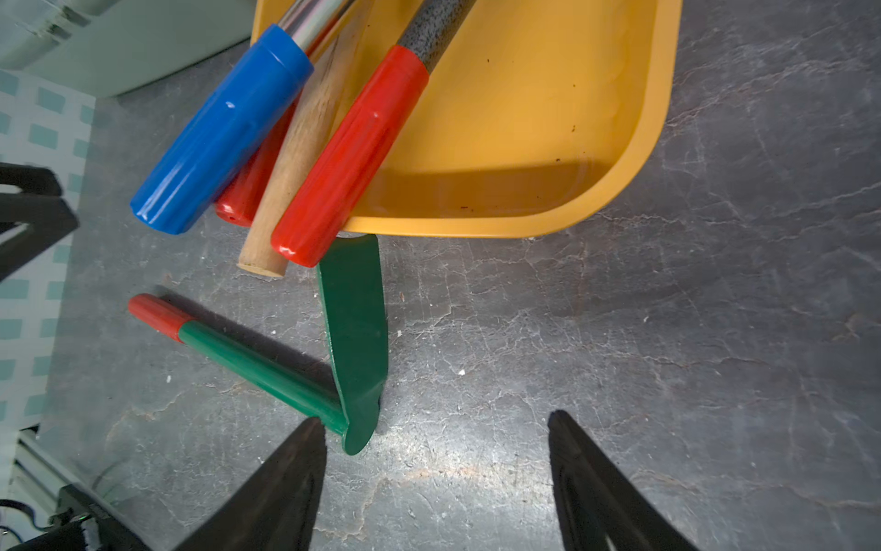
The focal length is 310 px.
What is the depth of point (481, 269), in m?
0.21
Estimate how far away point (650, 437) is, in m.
0.16
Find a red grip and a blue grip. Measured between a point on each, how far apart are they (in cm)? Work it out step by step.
Red grip: at (347, 165), depth ~ 15.0 cm
Blue grip: at (231, 125), depth ~ 15.2 cm
Offset across the image ~ 6.1 cm
Depth offset = 15.2 - 15.0 = 0.2 cm
Straight-line distance = sqrt(offset across the image**2 + depth offset**2) = sqrt(6.1**2 + 0.2**2) = 6.1 cm
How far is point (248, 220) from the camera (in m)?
0.18
